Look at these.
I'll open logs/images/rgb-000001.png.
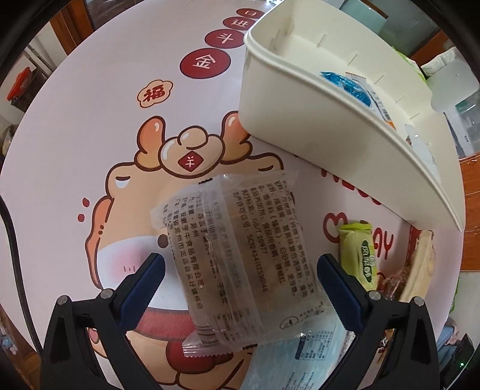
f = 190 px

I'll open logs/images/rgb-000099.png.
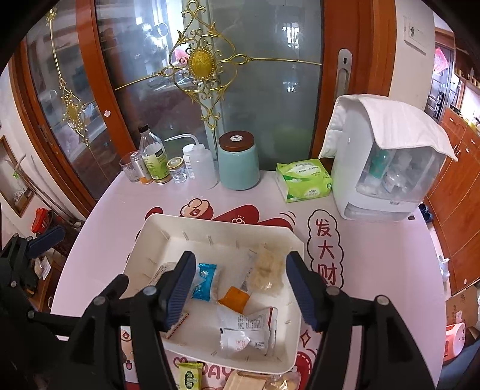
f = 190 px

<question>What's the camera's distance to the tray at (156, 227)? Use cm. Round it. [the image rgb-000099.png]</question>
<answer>Roughly 38 centimeters.</answer>
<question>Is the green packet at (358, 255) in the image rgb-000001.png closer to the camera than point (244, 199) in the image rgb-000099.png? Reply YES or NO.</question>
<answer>YES.</answer>
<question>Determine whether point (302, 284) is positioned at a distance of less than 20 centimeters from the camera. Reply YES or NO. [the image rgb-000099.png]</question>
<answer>YES.</answer>
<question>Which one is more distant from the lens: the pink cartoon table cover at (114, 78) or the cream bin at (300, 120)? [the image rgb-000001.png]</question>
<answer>The pink cartoon table cover.</answer>
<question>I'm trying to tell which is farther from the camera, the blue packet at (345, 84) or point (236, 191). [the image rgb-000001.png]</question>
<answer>The blue packet at (345, 84).</answer>
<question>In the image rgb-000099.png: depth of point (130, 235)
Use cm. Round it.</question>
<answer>Roughly 43 centimeters.</answer>
